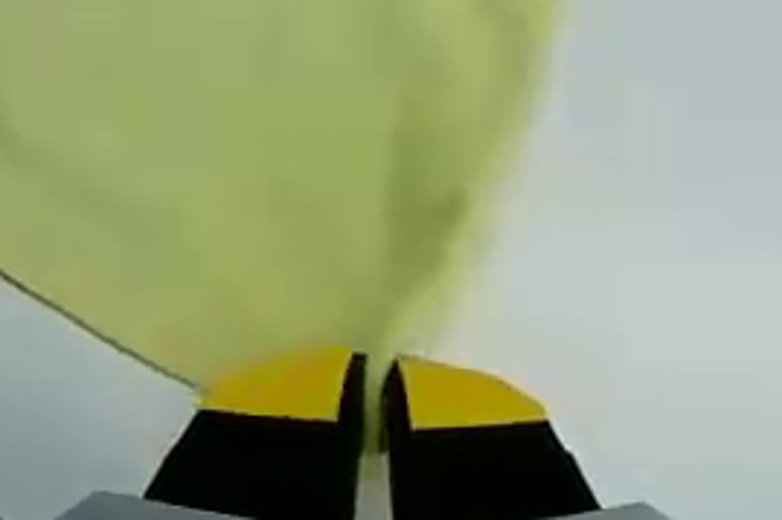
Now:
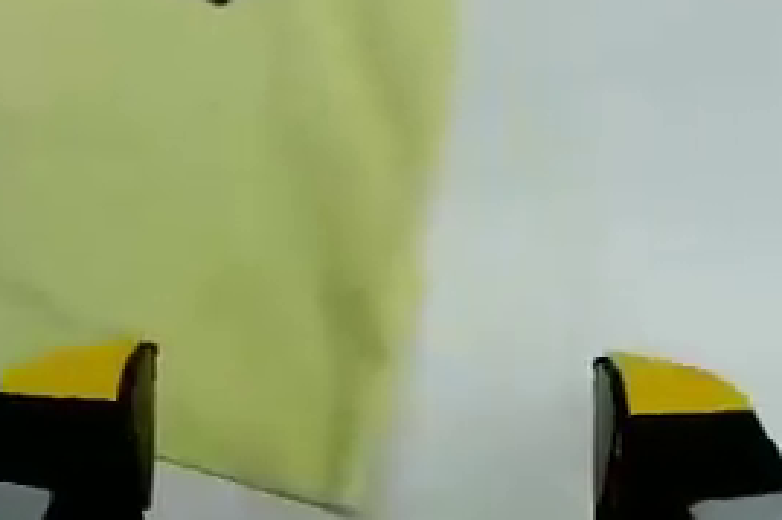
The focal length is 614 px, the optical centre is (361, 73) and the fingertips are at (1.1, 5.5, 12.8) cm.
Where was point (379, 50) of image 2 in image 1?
out of view
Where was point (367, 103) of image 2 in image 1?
[467, 9]
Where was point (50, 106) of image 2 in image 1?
out of view
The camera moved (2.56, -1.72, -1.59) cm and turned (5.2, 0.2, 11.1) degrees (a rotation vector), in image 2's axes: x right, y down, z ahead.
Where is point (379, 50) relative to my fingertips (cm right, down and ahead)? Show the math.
In image 1: out of view, so can't triangulate
Estimated depth ≈ 19.6 cm
Right of the camera = (x - centre x) × depth / focal length = (379 - 361) × 19.6 / 614 = 0.6 cm
Down from the camera = (y - centre y) × depth / focal length = (50 - 73) × 19.6 / 614 = -0.7 cm
From the fingertips = (right, down, depth) - fingertips = (0.6, -0.7, 19.6) - (1.1, 5.5, 12.8) = (-0.5, -6.2, 6.8) cm
Between the fingers? no
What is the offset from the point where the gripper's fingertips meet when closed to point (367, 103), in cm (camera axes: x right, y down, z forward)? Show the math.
In image 1: (467, 9)
Lens distortion: small
With the camera's turn undone = (467, 9) rotated by (-5.2, -0.2, -11.1) degrees = (455, 46)
Disparity in x = 455 - 367 = 88 px
Pixels from centre = 455 - 361 = 94 px
Depth = (focal length × move right - pixels from centre × move ahead) / disparity = (614 × 2.56 - 94 × (-1.59)) / 88 = (1571.84 - (-149.46)) / 88 = 1721.3 / 88 = 19.6 cm
Right of the camera = (x - centre x) × depth / focal length = (367 - 361) × 19.6 / 614 = 0.2 cm
Down from the camera = (y - centre y) × depth / focal length = (103 - 73) × 19.6 / 614 = 1.0 cm
From the fingertips = (right, down, depth) - fingertips = (0.2, 1.0, 19.6) - (1.1, 5.5, 12.8) = (-0.9, -4.5, 6.8) cm
Between the fingers? no
